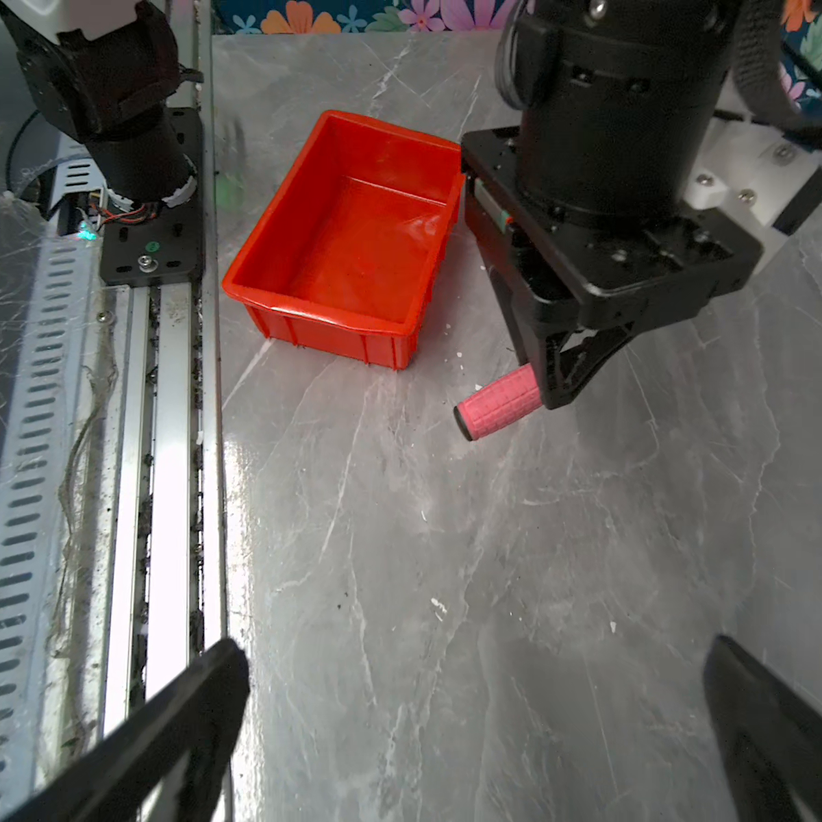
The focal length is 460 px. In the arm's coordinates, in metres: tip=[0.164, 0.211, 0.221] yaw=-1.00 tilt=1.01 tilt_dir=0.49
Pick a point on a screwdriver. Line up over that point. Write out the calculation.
Screwdriver: at (494, 412)
Going straight down, the gripper lands at: (407, 690)
Offset right in the image ~ 0.026 m
Offset up in the image ~ 0.102 m
Image right, in the arm's axes = (cos(yaw), sin(yaw)) = (cos(-1.00), sin(-1.00)) = (0.540, -0.841)
Image up, in the arm's axes = (-sin(yaw), cos(yaw)) = (0.841, 0.540)
Move = offset right * image right + offset up * image up = 0.026 * (0.540, -0.841) + 0.102 * (0.841, 0.540) = (0.100, 0.033) m
New position = tip + move = (0.164, 0.211) + (0.100, 0.033) = (0.264, 0.244) m
Length of the move = sqrt(0.100**2 + 0.033**2) = 0.105 m
Lined up to begin with (within 0.02 m)? 0.105 >= 0.02, so no
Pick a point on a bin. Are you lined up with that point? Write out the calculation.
Bin: at (331, 327)
Going straight down, the gripper lands at: (407, 690)
Offset right in the image ~ -0.069 m
Offset up in the image ~ 0.209 m
Image right, in the arm's axes = (cos(yaw), sin(yaw)) = (cos(-1.00), sin(-1.00)) = (0.540, -0.841)
Image up, in the arm's axes = (-sin(yaw), cos(yaw)) = (0.841, 0.540)
Move = offset right * image right + offset up * image up = -0.069 * (0.540, -0.841) + 0.209 * (0.841, 0.540) = (0.139, 0.171) m
New position = tip + move = (0.164, 0.211) + (0.139, 0.171) = (0.303, 0.382) m
Length of the move = sqrt(0.139**2 + 0.171**2) = 0.220 m
Lined up (within 0.02 m)? 0.220 >= 0.02, so no
